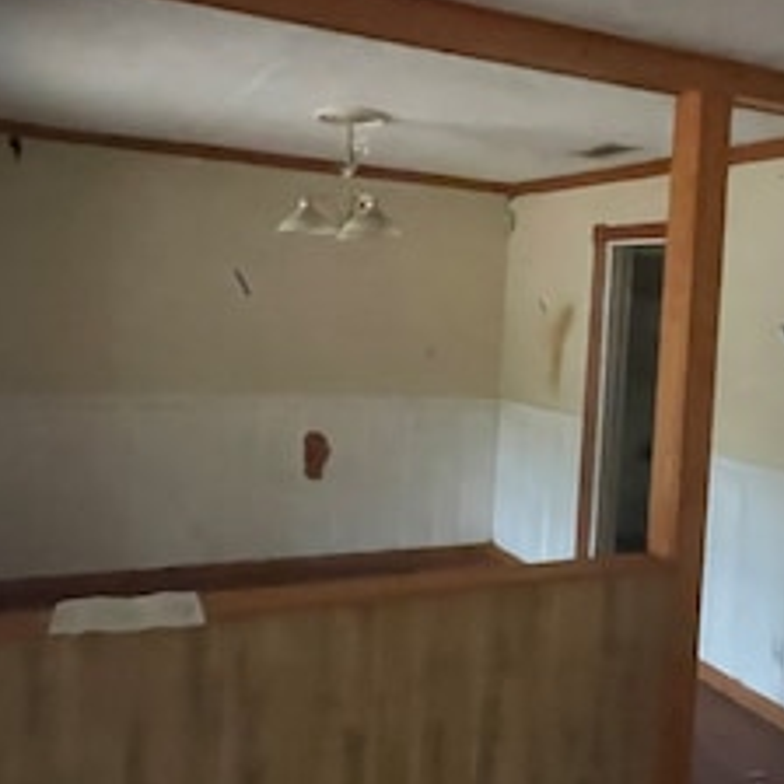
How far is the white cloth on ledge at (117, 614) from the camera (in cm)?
190.6
